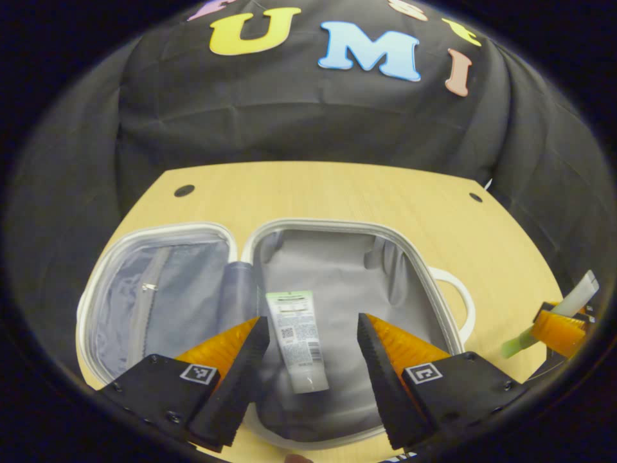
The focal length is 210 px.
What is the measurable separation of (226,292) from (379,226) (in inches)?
8.67

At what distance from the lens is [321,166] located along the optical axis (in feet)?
1.923

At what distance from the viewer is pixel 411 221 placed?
16.34 inches

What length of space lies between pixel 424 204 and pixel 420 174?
0.221 metres

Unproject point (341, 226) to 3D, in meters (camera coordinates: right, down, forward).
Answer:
(0.045, -0.008, 0.279)

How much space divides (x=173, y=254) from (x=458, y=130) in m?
1.173

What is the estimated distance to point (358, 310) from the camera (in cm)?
25.8

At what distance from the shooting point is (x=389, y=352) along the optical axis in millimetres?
83

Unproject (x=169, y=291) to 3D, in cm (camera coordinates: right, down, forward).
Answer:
(-19.0, 9.1, 22.1)

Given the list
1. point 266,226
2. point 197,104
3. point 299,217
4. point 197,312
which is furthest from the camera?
point 197,104

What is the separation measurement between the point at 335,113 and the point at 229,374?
85.4 cm

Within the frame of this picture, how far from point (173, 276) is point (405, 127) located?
3.115ft

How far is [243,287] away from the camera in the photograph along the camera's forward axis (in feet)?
0.686

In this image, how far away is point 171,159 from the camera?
731 mm

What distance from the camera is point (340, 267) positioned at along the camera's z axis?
1.003ft

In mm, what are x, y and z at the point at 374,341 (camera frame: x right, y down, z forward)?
(37, 70, 97)

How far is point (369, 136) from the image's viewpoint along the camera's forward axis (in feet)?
2.418

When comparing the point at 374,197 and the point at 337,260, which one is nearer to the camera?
the point at 337,260

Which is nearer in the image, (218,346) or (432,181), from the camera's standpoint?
(218,346)

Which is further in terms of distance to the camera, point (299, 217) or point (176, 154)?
point (176, 154)

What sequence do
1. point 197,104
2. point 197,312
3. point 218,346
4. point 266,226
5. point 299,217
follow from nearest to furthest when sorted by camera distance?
1. point 218,346
2. point 197,312
3. point 266,226
4. point 299,217
5. point 197,104

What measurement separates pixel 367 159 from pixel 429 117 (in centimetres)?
38.5

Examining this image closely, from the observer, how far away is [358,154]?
2.598 feet
